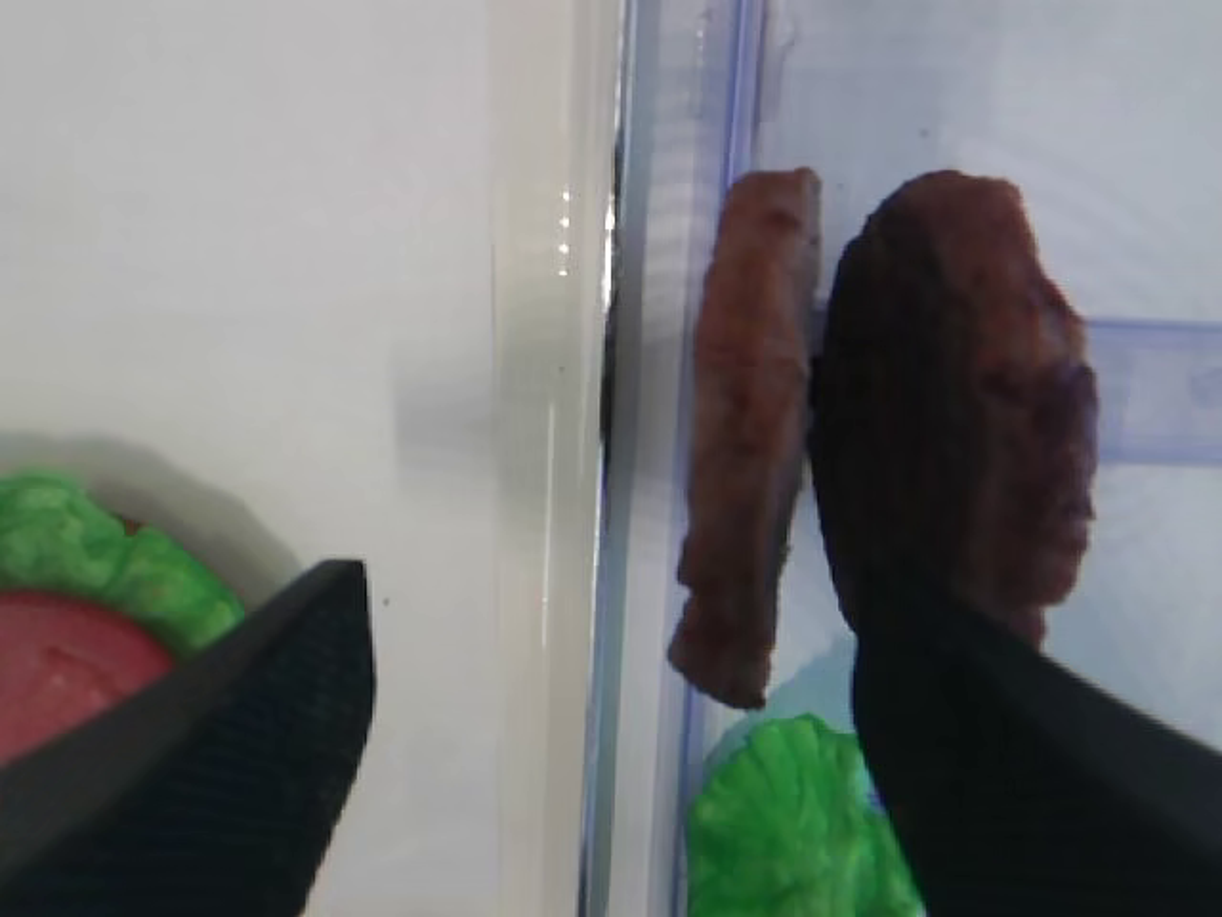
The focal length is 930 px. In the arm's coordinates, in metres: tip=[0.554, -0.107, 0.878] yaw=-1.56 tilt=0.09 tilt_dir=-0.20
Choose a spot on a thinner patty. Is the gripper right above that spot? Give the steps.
Thinner patty: at (757, 440)
Where the gripper would land: (603, 417)
Error right in the image ~ 0.019 m
Error up in the image ~ 0.022 m, after correcting for the viewing angle (in raw pixels, the point is below the landing spot)
Image right, in the arm's axes = (cos(yaw), sin(yaw)) = (cos(-1.56), sin(-1.56)) = (0.011, -1.000)
Image up, in the arm's axes = (-sin(yaw), cos(yaw)) = (1.000, 0.011)
Move = error right * image right + error up * image up = 0.019 * (0.011, -1.000) + 0.022 * (1.000, 0.011) = (0.022, -0.019) m
Target = tip + move = (0.554, -0.107) + (0.022, -0.019) = (0.576, -0.126) m
Length of the move = sqrt(0.022**2 + (-0.019)**2) = 0.029 m
Lined up (within 0.02 m)? 0.029 >= 0.02, so no
